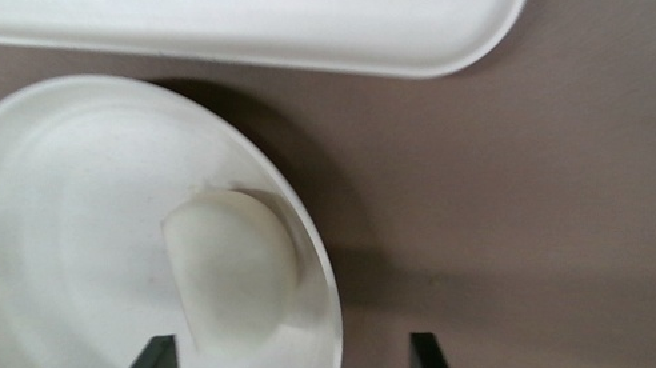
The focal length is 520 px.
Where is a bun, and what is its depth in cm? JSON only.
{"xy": [232, 267], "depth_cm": 22.4}
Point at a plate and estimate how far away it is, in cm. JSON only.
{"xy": [46, 243], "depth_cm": 25.6}
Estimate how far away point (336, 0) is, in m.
0.192
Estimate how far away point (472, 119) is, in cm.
19.3
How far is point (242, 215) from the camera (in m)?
0.218
